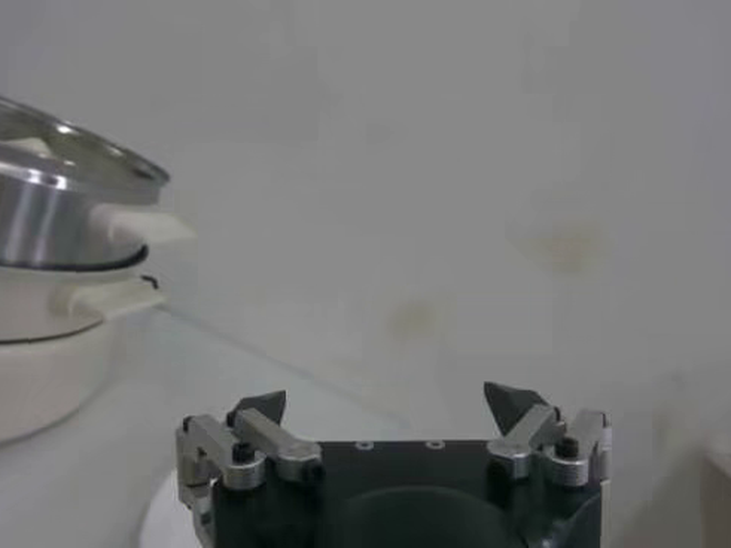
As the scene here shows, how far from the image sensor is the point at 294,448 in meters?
0.153

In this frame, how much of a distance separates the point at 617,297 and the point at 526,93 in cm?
29.1

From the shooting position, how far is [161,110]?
70.6 centimetres

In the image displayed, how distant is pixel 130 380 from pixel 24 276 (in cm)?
23.1

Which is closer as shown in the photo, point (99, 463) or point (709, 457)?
point (99, 463)

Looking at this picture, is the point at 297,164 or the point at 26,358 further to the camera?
the point at 297,164

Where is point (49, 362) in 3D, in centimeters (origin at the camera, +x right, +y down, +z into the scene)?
(-23.2, 6.5, 35.7)

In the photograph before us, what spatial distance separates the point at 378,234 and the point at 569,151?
0.269m

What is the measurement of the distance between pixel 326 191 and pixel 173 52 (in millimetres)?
296

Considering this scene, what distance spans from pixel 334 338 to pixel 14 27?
0.651 metres

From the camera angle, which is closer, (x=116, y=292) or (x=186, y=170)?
(x=116, y=292)

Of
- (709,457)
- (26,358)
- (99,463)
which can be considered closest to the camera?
(26,358)

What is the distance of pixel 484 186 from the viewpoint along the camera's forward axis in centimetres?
64.9

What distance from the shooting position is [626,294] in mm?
641

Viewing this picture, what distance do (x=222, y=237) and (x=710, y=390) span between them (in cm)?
69.9

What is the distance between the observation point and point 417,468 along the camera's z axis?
0.151 m

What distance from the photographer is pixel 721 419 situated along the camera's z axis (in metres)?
0.645

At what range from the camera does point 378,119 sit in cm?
66.0

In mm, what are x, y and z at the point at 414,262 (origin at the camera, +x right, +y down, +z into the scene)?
(67, -15, 672)

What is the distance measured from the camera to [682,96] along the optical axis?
1.993 feet

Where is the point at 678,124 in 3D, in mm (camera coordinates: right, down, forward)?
(392, -187, 612)

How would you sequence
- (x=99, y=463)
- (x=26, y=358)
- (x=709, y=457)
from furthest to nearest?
(x=709, y=457)
(x=99, y=463)
(x=26, y=358)

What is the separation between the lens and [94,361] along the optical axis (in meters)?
0.416
